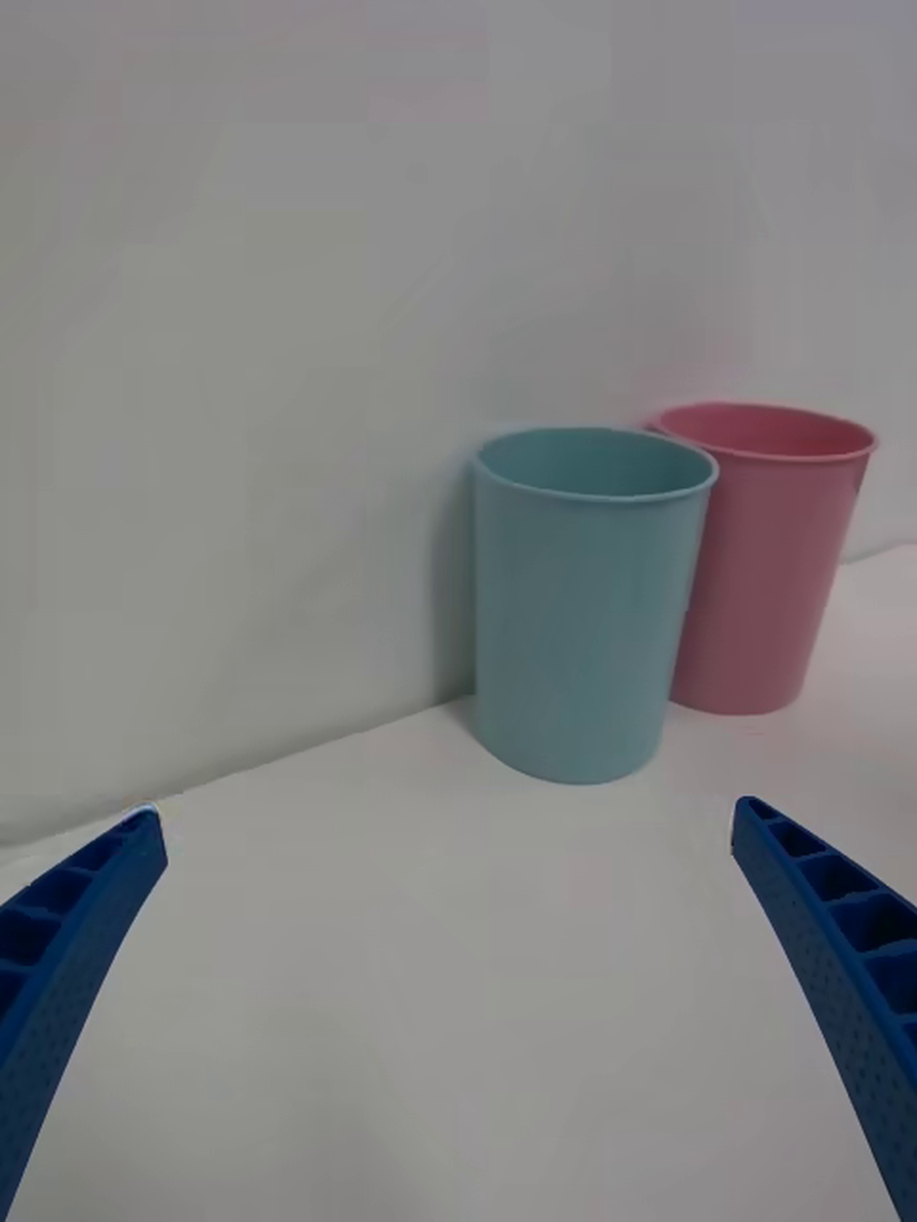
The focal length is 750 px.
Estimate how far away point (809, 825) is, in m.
0.511
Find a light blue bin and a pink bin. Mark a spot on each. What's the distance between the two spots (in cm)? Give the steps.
Light blue bin: at (583, 575), depth ≈ 46.9 cm
Pink bin: at (782, 506), depth ≈ 53.5 cm
Offset in the image plane ≈ 16.3 cm
Depth offset = 53.5 - 46.9 = 6.6 cm
Total distance = √(offset in the image plane² + depth offset²) = √(16.3² + 6.6²) = 17.6 cm
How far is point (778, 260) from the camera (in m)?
0.630
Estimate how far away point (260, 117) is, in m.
0.405
